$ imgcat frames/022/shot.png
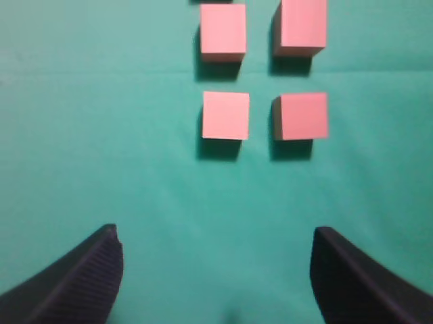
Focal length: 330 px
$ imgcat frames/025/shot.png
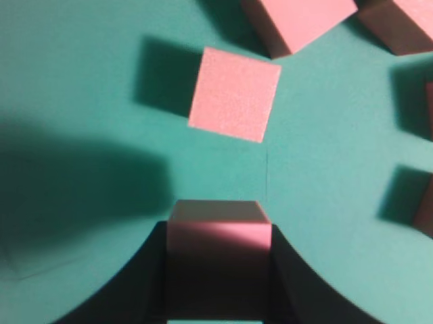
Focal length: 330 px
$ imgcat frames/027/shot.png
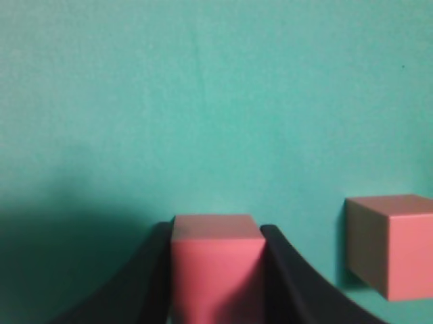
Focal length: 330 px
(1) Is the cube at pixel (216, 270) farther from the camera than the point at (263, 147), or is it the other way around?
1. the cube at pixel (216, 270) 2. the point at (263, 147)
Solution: 2
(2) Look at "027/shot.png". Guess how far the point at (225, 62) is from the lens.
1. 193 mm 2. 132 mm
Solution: 2
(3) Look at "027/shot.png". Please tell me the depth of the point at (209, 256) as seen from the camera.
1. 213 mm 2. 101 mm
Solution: 2
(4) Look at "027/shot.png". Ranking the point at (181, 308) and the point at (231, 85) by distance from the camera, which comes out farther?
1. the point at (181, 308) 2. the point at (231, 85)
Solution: 2
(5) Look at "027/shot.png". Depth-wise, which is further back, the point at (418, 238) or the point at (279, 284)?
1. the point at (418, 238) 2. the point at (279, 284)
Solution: 1
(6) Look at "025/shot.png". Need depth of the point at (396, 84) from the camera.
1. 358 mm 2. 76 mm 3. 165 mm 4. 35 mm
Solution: 3
